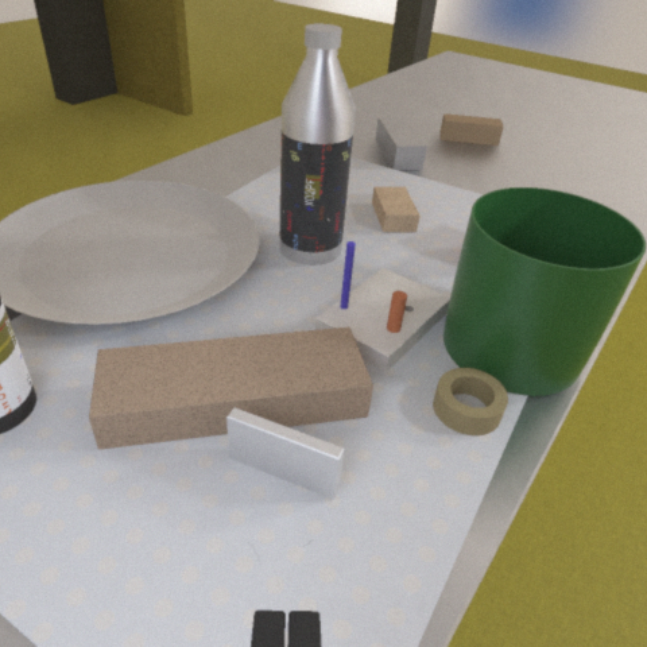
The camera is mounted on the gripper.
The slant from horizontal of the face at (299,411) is 90°.
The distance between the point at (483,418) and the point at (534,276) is 10 centimetres.
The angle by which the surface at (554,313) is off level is 89°.
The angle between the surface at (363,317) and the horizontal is 0°.
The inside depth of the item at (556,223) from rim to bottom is 12 centimetres.
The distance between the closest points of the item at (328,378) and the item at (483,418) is 5 centimetres.
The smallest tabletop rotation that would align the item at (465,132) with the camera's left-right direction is 7°.
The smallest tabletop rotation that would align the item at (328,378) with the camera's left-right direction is 12°.
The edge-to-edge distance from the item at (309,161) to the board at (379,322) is 6 centimetres.
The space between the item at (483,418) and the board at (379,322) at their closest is 4 centimetres.
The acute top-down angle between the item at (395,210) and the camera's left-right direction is 83°.
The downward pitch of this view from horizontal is 39°.
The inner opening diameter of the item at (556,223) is 12 centimetres.
